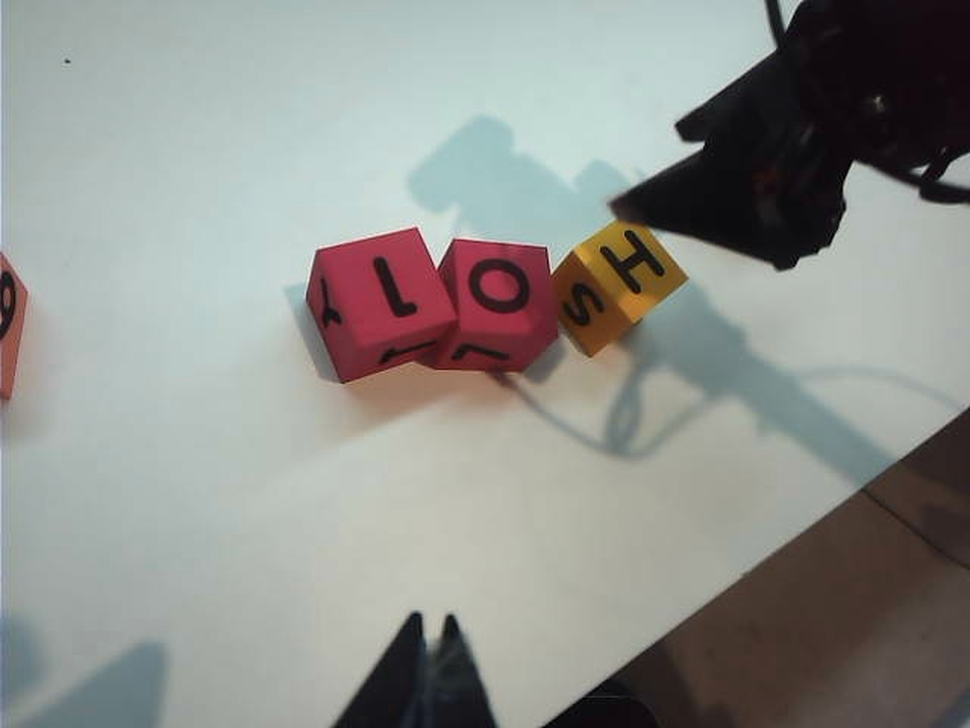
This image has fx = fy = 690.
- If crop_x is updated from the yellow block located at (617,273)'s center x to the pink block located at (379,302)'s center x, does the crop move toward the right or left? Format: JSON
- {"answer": "left"}
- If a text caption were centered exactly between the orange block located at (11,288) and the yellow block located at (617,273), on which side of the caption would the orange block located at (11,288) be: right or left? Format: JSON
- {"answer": "left"}
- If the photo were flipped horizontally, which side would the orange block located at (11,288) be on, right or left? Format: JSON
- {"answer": "right"}
